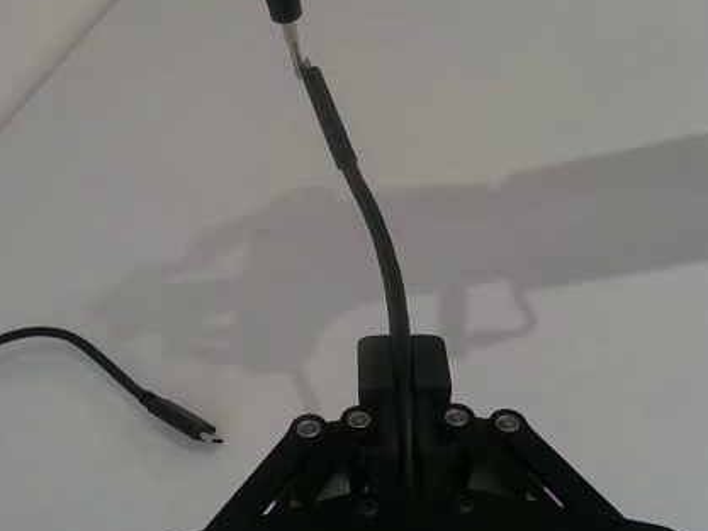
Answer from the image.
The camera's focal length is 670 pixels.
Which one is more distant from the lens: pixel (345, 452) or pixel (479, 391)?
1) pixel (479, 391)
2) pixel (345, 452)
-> 1)
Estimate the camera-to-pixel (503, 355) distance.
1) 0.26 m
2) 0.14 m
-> 1)
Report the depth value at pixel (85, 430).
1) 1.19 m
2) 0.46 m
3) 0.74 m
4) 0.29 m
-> 4)
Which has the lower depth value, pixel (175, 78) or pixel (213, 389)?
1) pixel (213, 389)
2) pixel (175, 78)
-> 1)
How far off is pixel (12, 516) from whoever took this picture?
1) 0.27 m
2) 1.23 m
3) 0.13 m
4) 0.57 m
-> 1)
